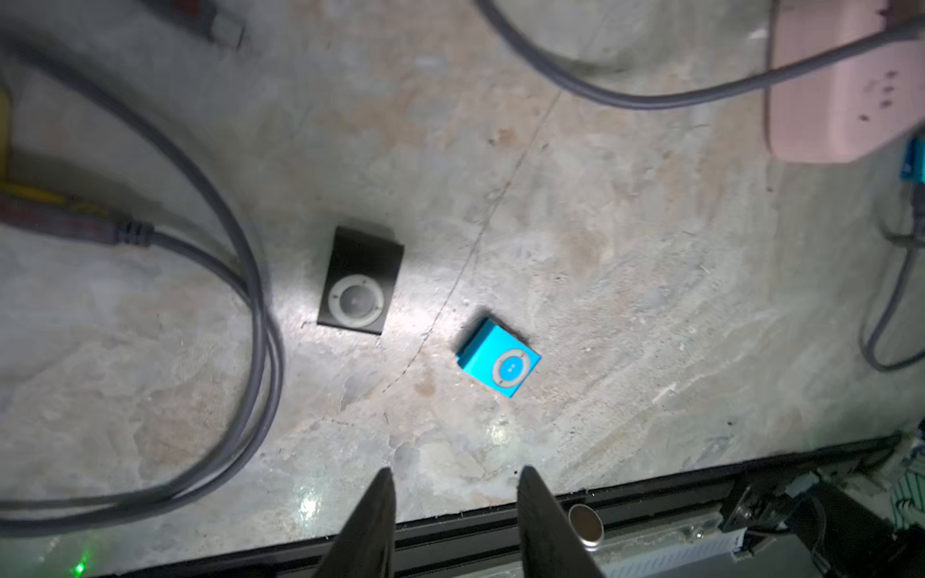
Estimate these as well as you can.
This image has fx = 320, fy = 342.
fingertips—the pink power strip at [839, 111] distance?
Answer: 23.5 cm
